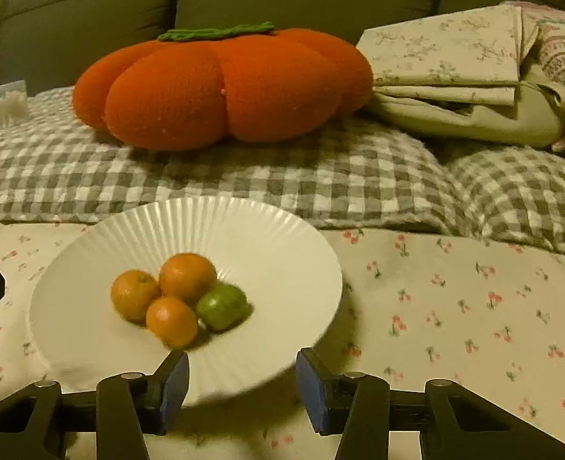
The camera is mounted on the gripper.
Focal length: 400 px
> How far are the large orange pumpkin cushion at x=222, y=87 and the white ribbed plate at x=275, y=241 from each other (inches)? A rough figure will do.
It comes to 6 in.
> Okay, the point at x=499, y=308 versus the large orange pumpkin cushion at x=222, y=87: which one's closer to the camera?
It looks like the point at x=499, y=308 is nearer.
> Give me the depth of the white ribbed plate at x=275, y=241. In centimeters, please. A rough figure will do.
31 cm, roughly.
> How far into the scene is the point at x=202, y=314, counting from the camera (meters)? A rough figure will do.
Close to 0.25 m.
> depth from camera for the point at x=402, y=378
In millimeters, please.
Around 228 mm.
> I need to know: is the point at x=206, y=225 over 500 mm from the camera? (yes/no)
No.
